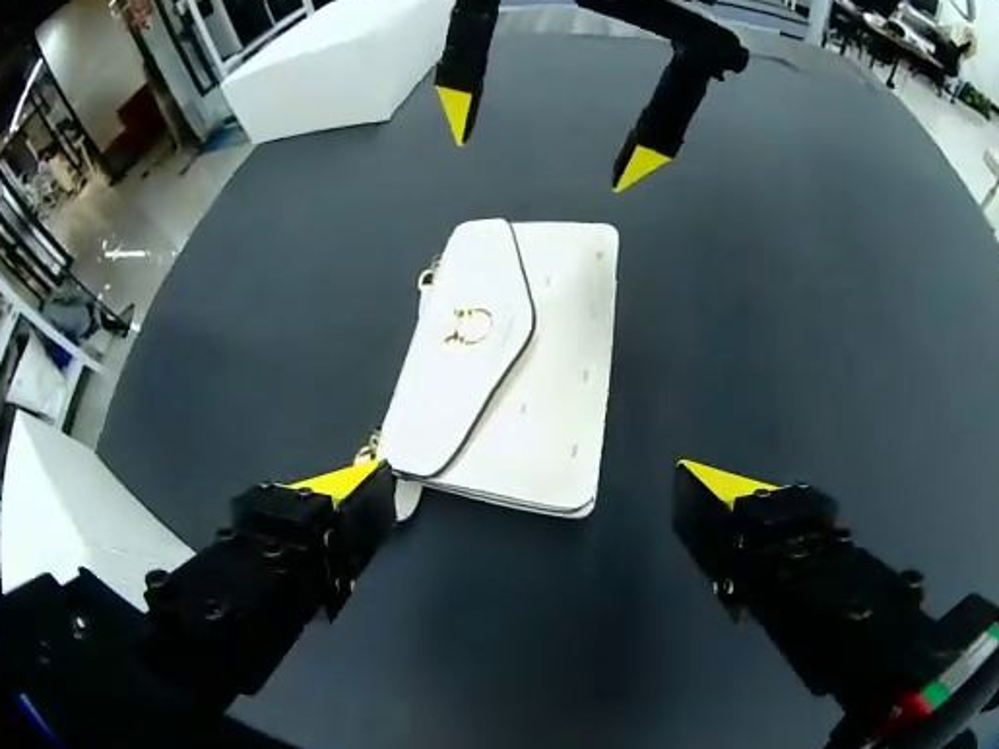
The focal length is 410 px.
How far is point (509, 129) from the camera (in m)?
0.48
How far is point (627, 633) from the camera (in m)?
0.21
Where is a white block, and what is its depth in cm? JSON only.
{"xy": [340, 68], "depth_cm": 44.7}
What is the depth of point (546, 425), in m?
0.23
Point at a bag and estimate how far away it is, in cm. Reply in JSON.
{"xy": [495, 418], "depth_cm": 23.2}
